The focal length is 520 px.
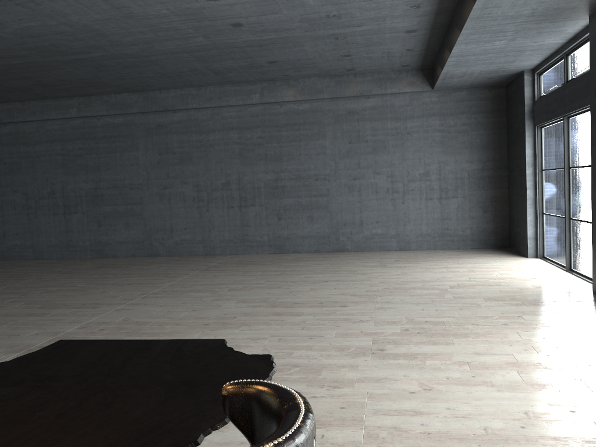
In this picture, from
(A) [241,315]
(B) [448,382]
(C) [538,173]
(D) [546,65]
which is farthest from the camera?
(C) [538,173]

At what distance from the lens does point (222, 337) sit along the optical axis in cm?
586

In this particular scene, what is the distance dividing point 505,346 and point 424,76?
8489mm

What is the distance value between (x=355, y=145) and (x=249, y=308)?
6.59 metres

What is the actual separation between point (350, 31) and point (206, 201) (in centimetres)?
622

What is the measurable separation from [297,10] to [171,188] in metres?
7.10

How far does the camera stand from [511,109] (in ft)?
38.0

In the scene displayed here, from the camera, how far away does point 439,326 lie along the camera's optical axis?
5.92m

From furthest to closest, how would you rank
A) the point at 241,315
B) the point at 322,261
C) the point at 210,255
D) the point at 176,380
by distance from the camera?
1. the point at 210,255
2. the point at 322,261
3. the point at 241,315
4. the point at 176,380

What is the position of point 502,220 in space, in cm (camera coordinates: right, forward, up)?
(485, 1224, -5)

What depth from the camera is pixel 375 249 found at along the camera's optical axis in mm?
12795

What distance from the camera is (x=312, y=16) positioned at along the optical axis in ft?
26.6

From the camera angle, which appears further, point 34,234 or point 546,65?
point 34,234

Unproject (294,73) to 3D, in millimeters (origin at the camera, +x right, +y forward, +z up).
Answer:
(-88, 12025, 3384)

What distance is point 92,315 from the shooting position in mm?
7255

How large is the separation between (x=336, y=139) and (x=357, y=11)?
16.3 feet

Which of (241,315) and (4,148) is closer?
(241,315)

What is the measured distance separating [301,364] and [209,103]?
9557 mm

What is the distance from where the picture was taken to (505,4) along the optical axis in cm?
644

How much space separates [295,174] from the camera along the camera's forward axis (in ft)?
42.7

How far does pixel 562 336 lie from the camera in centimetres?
533

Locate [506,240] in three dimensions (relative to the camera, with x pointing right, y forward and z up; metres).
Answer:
(4.95, 12.25, -0.53)

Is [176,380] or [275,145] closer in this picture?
[176,380]
